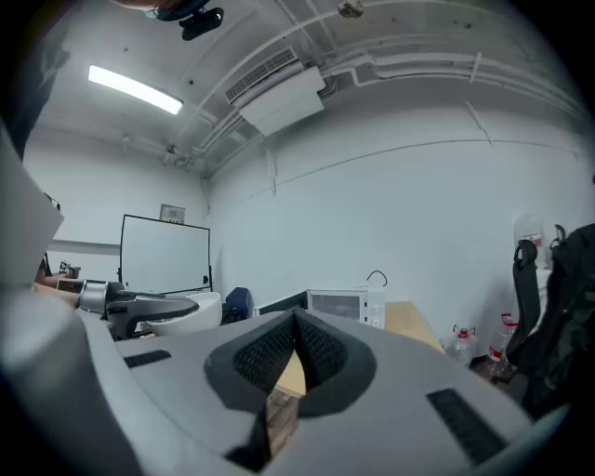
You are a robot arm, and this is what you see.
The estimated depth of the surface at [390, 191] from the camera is 1.04 metres.
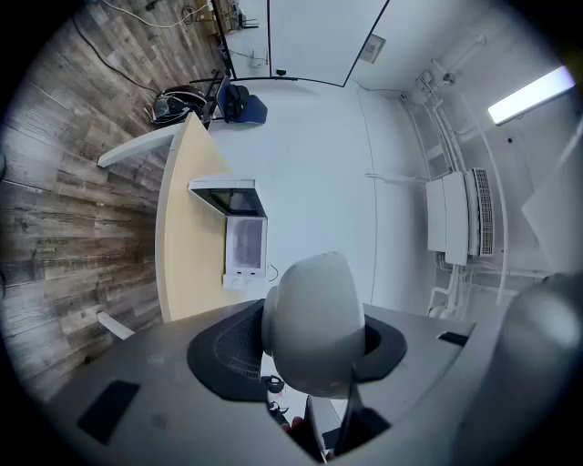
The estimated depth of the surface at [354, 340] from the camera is 0.06 metres.
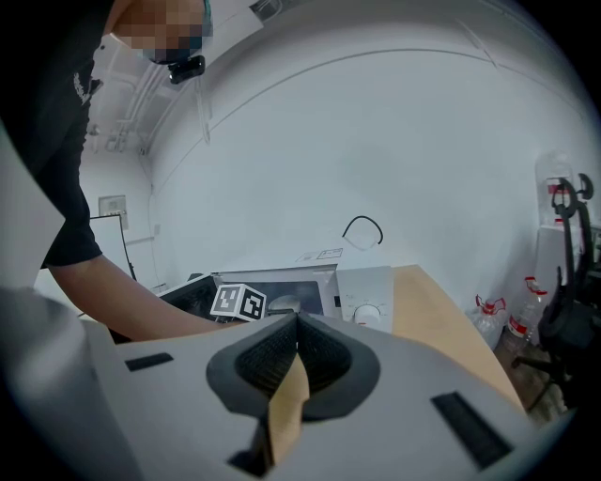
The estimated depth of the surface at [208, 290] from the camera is 0.32 metres.
